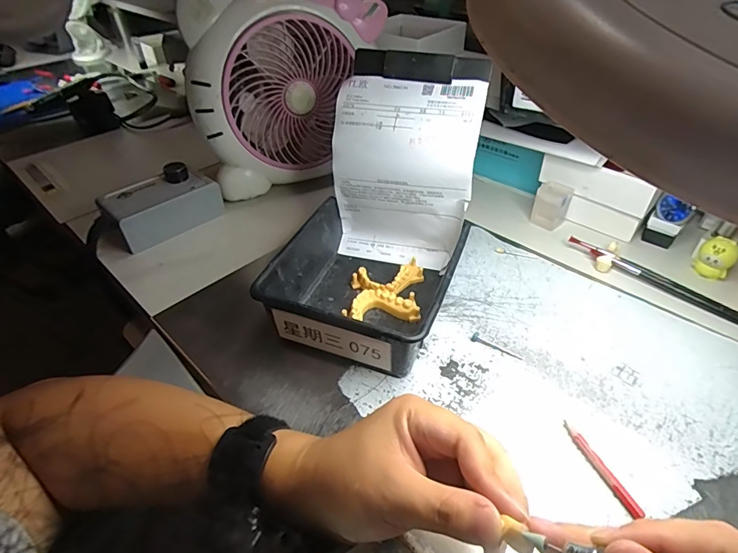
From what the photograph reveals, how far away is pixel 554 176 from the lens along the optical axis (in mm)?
557

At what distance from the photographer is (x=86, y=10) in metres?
1.233

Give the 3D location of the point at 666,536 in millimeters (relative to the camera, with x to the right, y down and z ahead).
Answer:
(116, 102, 172)

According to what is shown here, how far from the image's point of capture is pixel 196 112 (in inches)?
21.64

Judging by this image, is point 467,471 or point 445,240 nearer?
point 467,471

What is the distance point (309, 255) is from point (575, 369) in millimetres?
281

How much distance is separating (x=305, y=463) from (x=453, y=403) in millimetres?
156

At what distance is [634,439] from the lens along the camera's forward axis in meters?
0.342

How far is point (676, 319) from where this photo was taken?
443 millimetres

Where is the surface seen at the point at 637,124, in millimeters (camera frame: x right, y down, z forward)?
(89, -50, 145)

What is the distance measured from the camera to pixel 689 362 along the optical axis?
0.396 meters

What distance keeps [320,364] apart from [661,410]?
290mm

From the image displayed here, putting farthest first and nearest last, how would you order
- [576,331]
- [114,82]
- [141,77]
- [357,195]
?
[141,77]
[114,82]
[357,195]
[576,331]

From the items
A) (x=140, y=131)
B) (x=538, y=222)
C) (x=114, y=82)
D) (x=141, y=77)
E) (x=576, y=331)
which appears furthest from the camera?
(x=141, y=77)

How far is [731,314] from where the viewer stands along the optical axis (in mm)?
440

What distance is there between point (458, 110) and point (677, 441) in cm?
33.6

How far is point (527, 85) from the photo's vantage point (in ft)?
0.540

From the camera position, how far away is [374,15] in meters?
0.573

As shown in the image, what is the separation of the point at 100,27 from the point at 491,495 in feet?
5.551

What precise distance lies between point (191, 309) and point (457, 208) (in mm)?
300

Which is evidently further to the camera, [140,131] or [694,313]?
[140,131]

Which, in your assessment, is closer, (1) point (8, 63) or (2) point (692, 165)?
(2) point (692, 165)

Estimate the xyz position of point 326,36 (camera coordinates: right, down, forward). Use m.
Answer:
(-0.054, -0.306, 0.559)
